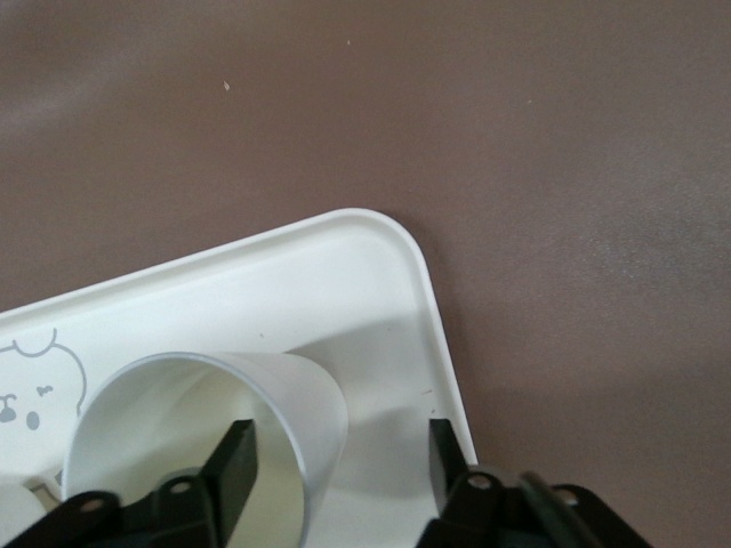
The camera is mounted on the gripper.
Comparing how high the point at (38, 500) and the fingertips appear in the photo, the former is lower.
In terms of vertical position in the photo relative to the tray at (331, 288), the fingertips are further down.
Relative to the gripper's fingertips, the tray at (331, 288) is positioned 0.2 in left, 1.9 in up and 1.7 in forward.
